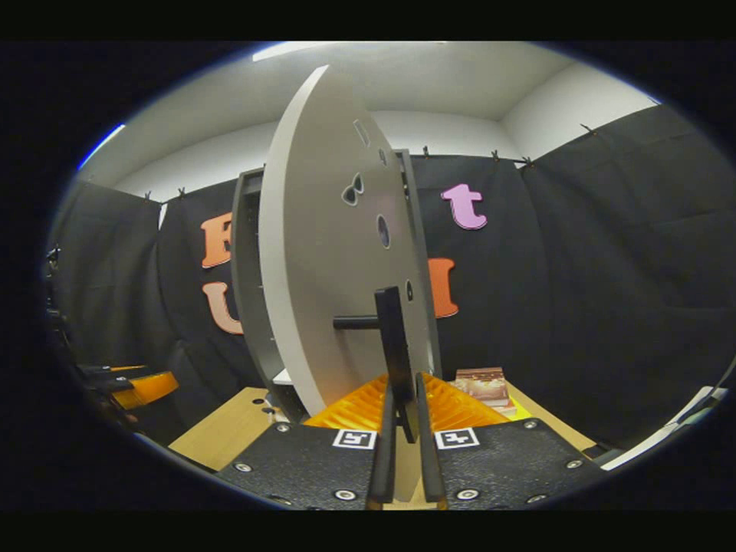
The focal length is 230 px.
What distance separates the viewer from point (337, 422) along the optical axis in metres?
0.082

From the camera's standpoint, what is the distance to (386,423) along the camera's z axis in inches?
3.12

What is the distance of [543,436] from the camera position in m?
0.040

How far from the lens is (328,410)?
93 mm

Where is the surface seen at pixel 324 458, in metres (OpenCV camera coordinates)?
(-0.018, 0.065, 0.050)

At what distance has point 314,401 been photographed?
10.2 cm

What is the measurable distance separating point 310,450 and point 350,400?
52mm

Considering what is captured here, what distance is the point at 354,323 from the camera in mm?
130

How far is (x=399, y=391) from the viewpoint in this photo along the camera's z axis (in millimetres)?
118

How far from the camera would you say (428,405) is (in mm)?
95

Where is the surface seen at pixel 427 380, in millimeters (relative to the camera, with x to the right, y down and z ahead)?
(36, 76, 131)

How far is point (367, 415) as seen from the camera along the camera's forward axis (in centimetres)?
8.7

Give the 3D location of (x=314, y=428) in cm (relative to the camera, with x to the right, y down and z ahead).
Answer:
(-2.4, 6.6, 7.0)
